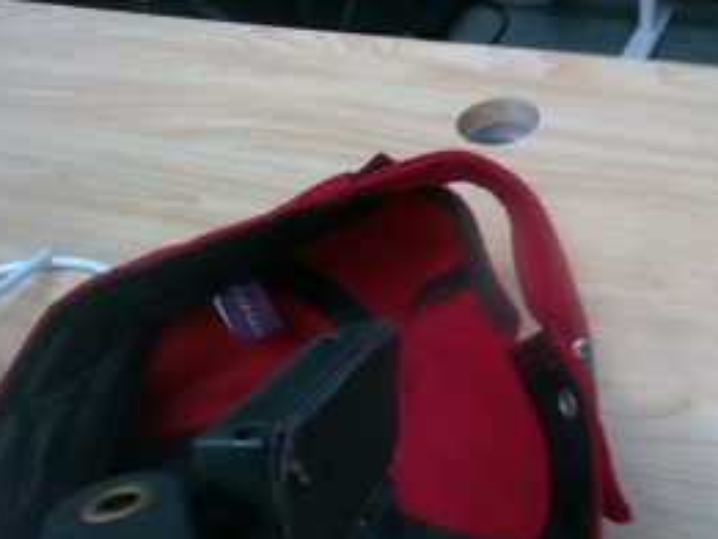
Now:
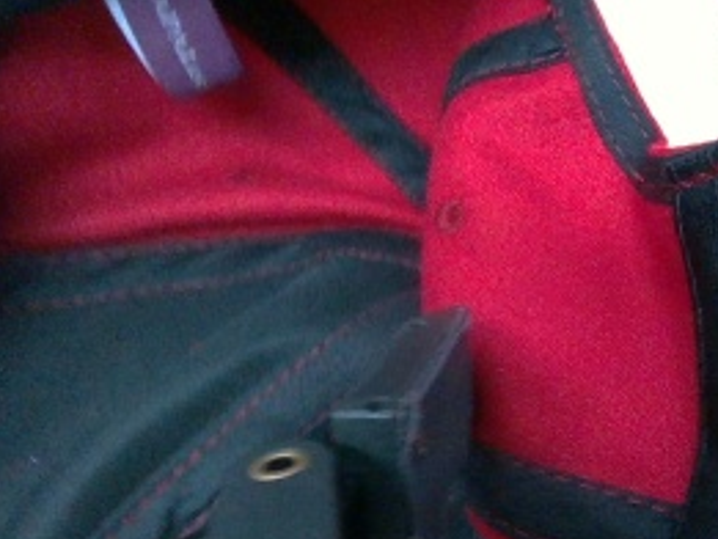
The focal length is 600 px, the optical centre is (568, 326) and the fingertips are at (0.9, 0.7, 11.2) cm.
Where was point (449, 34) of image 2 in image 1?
[410, 280]
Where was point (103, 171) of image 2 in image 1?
[209, 388]
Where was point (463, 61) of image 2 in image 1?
[418, 295]
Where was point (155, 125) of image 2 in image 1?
[238, 357]
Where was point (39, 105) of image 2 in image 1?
[175, 358]
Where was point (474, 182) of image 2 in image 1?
[422, 365]
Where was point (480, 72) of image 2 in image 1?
[426, 300]
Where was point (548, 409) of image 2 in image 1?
[460, 496]
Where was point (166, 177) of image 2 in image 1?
[244, 387]
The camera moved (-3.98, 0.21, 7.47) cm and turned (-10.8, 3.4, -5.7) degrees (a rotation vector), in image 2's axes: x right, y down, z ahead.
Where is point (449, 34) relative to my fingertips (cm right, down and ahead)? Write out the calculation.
Match in image 1: (410, 280)
Lens distortion: small
Corrected for the turn = (410, 280) rotated by (10.8, -3.4, 5.7) degrees = (376, 143)
Parallax in y = 143 - 34 = 109 px
Pixels from centre = 143 - 326 = -183 px
Depth = (focal length * move down - pixels from centre * move ahead) / parallax = (600 * 0.21 - (-183) * 7.47) / 109 = (126 - (-1367.01)) / 109 = 1493.01 / 109 = 13.7 cm
Right of the camera = (x - centre x) * depth / focal length = (449 - 568) * 13.7 / 600 = -2.7 cm
Down from the camera = (y - centre y) * depth / focal length = (34 - 326) * 13.7 / 600 = -6.7 cm
Offset = (right, down, depth) - fingertips = (-2.7, -6.7, 13.7) - (0.9, 0.7, 11.2) = (-3.6, -7.4, 2.5) cm
Between the fingers? no
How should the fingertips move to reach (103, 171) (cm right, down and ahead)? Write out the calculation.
Match in image 1: (209, 388)
Lens distortion: small
Corrected for the turn = (209, 388) rotated by (10.8, -3.4, 5.7) degrees = (158, 236)
Parallax in y = 236 - 171 = 65 px
Pixels from centre = 236 - 326 = -90 px
Depth = (focal length * move down - pixels from centre * move ahead) / parallax = (600 * 0.21 - (-90) * 7.47) / 65 = (126 - (-672.3)) / 65 = 798.3 / 65 = 12.3 cm
Right of the camera ≈ -9.7 cm
Down from the camera ≈ -3.2 cm
Offset = (right, down, depth) - fingertips = (-9.7, -3.2, 12.3) - (0.9, 0.7, 11.2) = (-10.6, -3.9, 1.1) cm
Between the fingers? no
